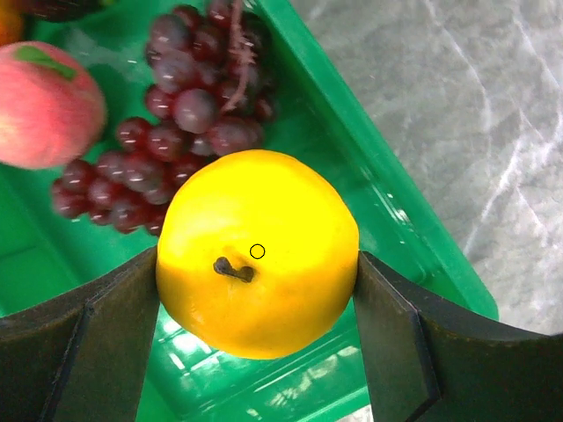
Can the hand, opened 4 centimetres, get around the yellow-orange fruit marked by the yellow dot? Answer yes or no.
No.
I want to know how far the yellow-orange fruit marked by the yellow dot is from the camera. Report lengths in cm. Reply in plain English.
Close to 11.9 centimetres.
